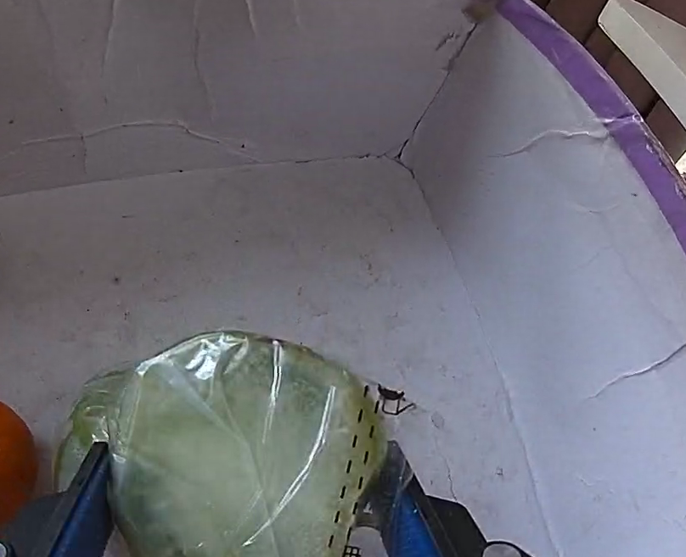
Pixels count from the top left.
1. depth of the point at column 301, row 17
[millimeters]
About 180 millimeters from the camera.
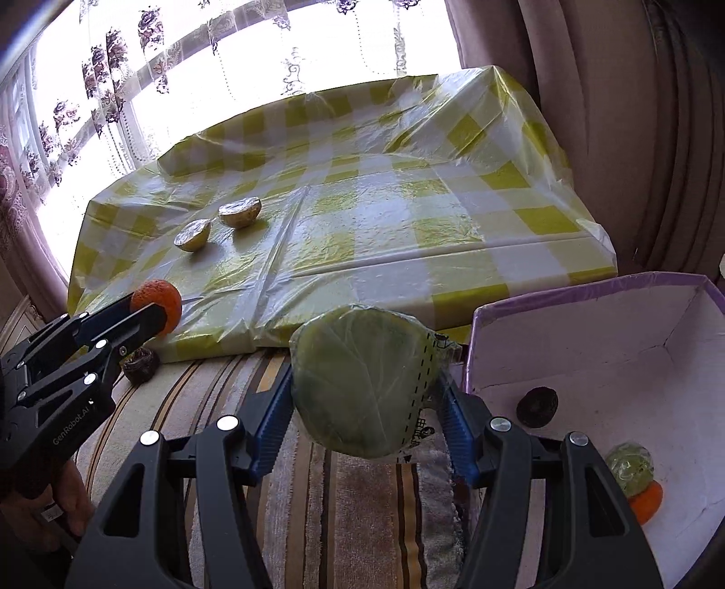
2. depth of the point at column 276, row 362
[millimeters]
About 194 millimeters from the camera.
